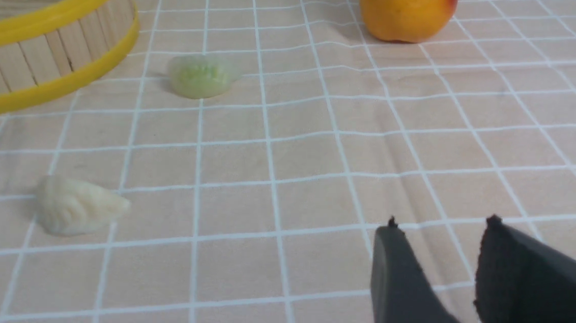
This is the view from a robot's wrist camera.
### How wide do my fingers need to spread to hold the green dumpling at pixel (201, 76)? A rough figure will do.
34 mm

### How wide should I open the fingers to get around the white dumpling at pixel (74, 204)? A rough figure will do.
33 mm

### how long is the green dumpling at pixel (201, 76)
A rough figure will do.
57 mm

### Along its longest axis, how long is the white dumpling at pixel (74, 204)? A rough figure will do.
49 mm

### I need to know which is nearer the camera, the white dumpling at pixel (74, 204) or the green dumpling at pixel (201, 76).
the white dumpling

